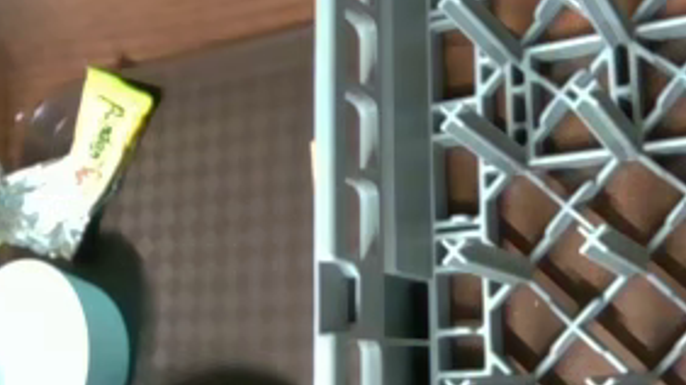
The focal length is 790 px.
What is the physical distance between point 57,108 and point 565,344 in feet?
1.314

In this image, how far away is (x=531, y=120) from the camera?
37.2 cm

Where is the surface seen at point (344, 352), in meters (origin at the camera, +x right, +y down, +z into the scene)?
(0.001, 0.065, 0.317)

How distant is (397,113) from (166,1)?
0.786ft

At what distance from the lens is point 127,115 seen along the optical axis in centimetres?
52.5

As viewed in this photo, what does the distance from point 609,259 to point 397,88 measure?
140 mm

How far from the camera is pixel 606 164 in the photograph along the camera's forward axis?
351 mm

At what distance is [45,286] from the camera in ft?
1.635

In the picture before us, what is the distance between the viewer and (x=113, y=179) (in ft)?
1.732

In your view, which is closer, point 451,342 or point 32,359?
point 451,342

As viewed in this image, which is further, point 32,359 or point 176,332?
point 32,359

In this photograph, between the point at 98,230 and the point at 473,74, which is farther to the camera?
the point at 98,230

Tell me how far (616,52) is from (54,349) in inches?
15.10

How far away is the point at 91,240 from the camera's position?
535 millimetres

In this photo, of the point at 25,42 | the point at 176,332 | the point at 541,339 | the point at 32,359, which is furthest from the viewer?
the point at 25,42

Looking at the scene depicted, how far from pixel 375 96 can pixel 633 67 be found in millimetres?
117

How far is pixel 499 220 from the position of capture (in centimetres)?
38.2

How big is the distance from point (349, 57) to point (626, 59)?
0.128m

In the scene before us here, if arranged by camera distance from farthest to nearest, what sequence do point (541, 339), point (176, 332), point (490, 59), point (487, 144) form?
point (176, 332) > point (490, 59) > point (541, 339) > point (487, 144)

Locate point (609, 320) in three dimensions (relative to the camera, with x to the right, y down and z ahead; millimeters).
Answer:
(120, 58, 346)

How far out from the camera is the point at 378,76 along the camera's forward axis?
0.368 m

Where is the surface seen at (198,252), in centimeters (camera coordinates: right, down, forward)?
(-8.7, 3.7, 48.4)

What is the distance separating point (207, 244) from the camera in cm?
48.2
